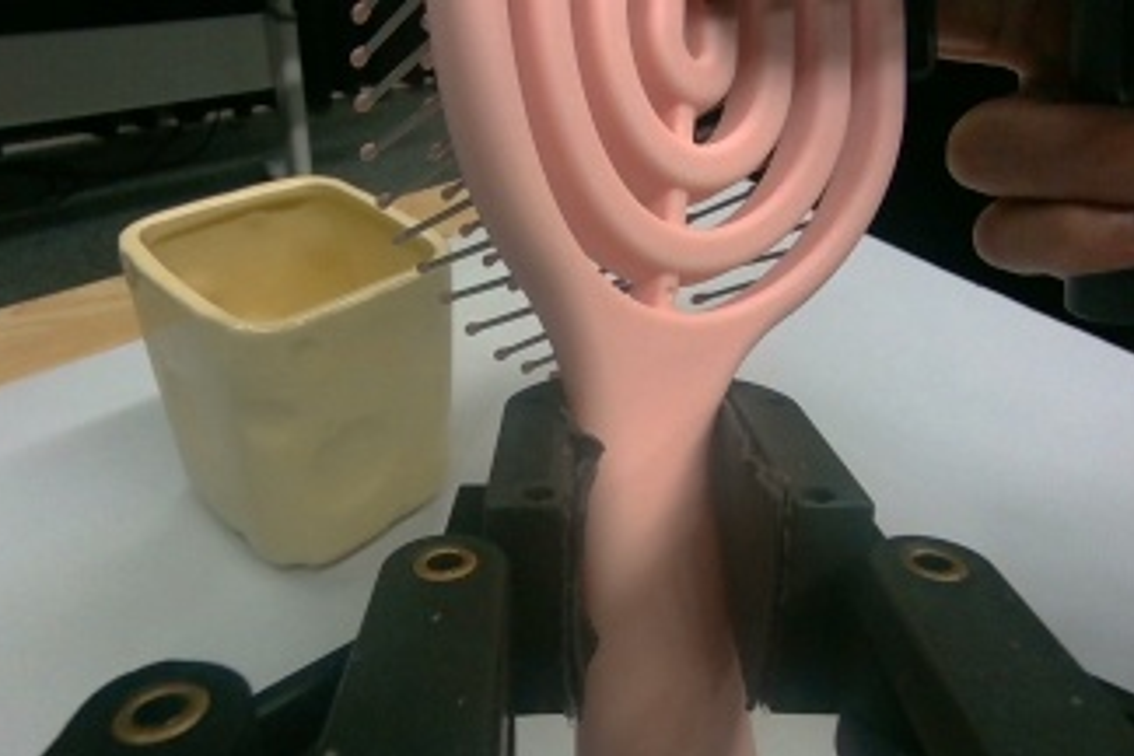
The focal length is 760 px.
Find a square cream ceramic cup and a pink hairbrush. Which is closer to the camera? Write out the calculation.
Square cream ceramic cup: pixel (309, 449), depth ≈ 23.5 cm
Pink hairbrush: pixel (659, 68), depth ≈ 8.6 cm
Compare the depths: 8.6 < 23.5
Closer to the camera: pink hairbrush
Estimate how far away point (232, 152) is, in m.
1.935
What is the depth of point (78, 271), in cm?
147.2
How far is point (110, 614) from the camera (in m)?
0.255
